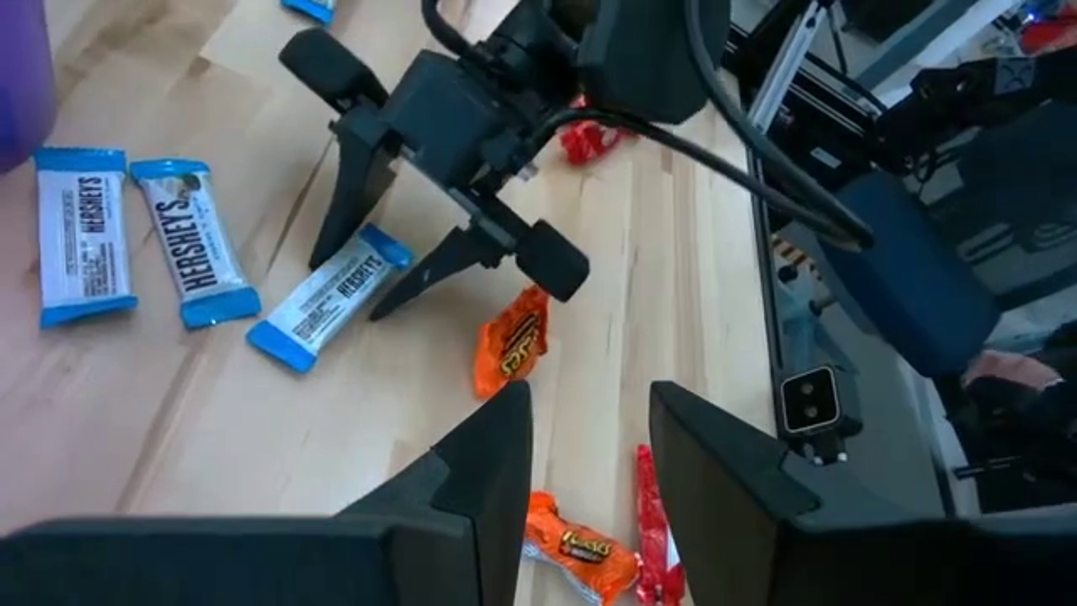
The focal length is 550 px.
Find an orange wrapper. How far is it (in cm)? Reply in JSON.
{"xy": [514, 335], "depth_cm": 31.0}
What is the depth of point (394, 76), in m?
0.388
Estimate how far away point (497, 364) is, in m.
0.304
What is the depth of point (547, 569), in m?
0.285
